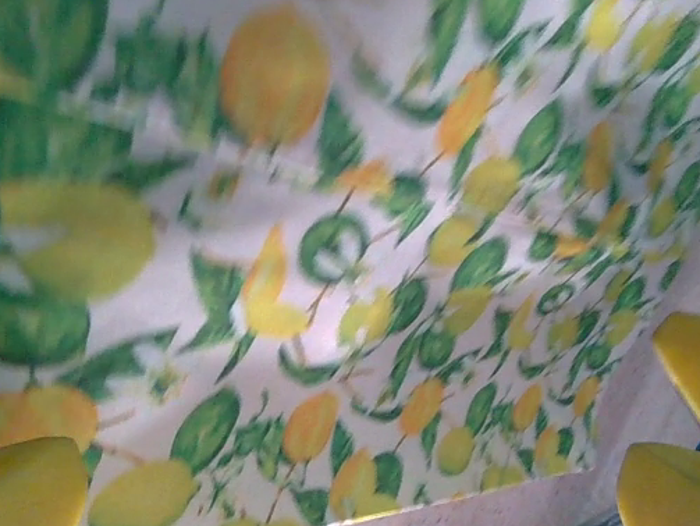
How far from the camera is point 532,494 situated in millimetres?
320

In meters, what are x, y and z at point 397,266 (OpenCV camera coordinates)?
(0.013, 0.001, 0.152)

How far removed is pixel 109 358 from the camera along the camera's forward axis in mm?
112

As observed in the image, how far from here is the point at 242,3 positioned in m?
0.10

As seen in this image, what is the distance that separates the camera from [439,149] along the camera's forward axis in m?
0.15

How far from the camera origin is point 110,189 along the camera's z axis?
101 millimetres

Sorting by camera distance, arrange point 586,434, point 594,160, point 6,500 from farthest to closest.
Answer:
1. point 586,434
2. point 594,160
3. point 6,500

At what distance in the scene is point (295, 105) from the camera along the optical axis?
0.12m

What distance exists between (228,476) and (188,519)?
0.01 m

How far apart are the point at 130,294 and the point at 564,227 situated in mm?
150

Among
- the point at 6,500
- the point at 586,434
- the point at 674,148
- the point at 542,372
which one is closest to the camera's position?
the point at 6,500

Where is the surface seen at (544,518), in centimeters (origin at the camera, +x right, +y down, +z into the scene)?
(12.9, 16.9, 35.5)

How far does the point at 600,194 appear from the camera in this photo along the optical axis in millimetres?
201

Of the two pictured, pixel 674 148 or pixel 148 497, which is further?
pixel 674 148

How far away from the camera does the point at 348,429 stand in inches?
6.87

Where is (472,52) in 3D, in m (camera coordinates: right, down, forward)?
(0.031, -0.054, 0.138)

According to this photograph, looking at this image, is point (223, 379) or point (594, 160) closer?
point (223, 379)

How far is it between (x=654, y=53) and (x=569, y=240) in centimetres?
6.9

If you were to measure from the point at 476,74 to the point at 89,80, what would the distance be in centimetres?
9.4

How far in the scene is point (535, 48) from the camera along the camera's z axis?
151 mm

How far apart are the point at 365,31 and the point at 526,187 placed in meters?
0.08
